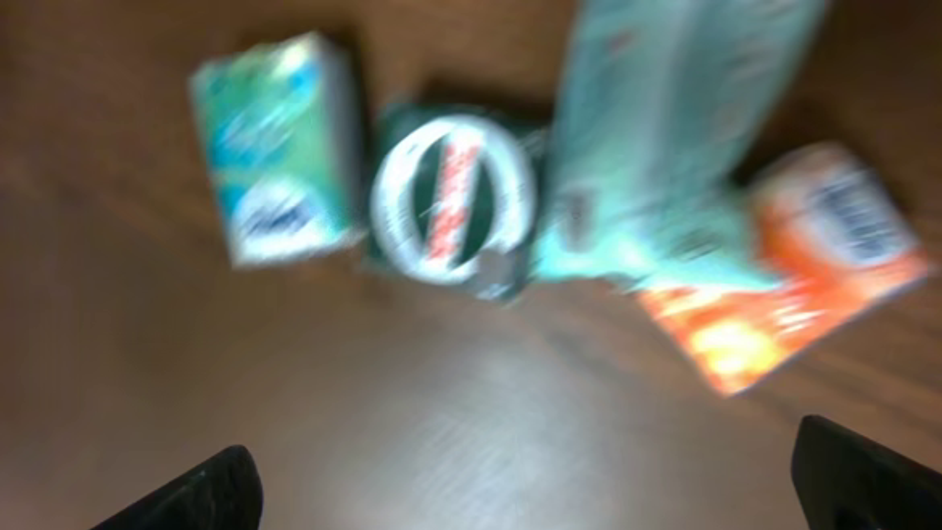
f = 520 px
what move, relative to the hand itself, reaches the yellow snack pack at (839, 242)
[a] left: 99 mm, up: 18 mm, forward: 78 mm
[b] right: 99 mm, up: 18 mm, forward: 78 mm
b
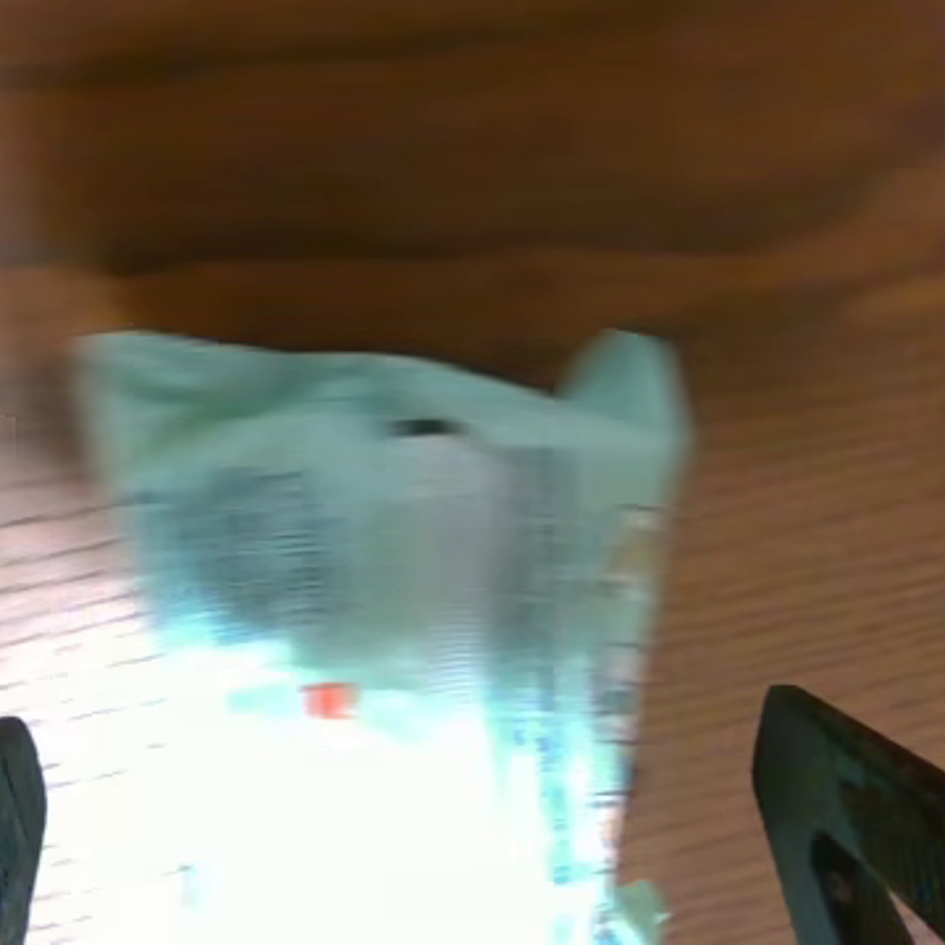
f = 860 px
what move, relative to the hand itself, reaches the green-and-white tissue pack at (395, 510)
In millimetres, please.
Right: 3 mm, up: 7 mm, forward: 52 mm.
